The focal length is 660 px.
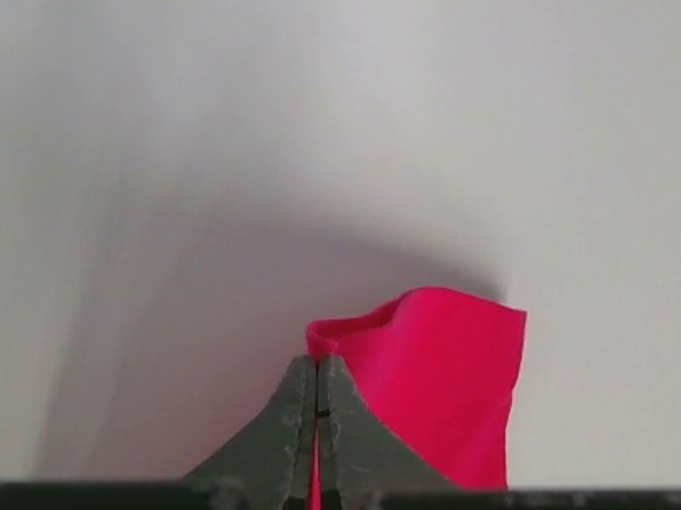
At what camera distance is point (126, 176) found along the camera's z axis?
231 millimetres

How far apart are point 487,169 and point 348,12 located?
0.08 m

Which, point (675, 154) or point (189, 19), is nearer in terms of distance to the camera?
point (189, 19)

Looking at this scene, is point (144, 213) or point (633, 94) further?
point (633, 94)

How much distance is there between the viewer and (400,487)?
0.254 feet

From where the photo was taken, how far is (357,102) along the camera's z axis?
9.93 inches

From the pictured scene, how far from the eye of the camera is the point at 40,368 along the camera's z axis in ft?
0.75

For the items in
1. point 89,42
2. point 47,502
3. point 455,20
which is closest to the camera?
point 47,502

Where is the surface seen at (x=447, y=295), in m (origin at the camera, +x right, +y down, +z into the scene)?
(0.038, 0.015, 0.235)

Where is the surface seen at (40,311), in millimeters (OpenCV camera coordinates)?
(-106, 20, 227)

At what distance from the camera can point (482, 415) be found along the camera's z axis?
25.2cm

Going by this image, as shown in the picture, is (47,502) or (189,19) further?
(189,19)

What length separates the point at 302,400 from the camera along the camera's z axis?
11.1cm

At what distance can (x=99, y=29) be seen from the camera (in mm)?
225

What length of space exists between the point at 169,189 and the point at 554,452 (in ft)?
0.67

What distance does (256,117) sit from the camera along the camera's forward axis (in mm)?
242

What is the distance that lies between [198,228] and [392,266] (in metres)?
0.08

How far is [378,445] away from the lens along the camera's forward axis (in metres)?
0.09

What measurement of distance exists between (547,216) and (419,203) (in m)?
0.06

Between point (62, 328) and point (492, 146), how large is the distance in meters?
0.18

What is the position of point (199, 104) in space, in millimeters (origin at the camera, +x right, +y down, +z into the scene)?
(-50, -54, 236)

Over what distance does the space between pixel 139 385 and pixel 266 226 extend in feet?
0.25

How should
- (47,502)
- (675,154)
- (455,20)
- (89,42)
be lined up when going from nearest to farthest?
(47,502) → (89,42) → (455,20) → (675,154)
